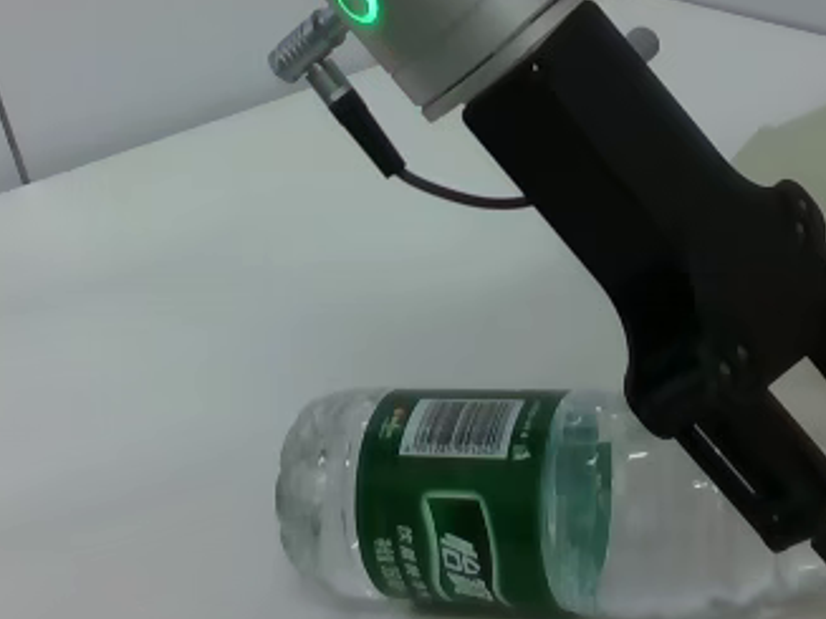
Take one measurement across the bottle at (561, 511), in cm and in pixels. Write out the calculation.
Physical span ≈ 5.9 cm
Endpoints: (556, 614), (568, 392)
Span in pixels = √((568 - 556)² + (614 - 392)²) = 222 px
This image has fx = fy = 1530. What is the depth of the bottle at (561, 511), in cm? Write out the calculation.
Distance = focal length · physical span / span in pixels = 1530 · 5.9 / 222 = 40.7 cm
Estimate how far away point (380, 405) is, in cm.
44.0
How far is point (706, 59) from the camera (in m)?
0.840
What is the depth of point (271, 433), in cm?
56.4
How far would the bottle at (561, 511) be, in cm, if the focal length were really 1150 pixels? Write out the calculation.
Distance = focal length · physical span / span in pixels = 1150 · 5.9 / 222 = 30.6 cm
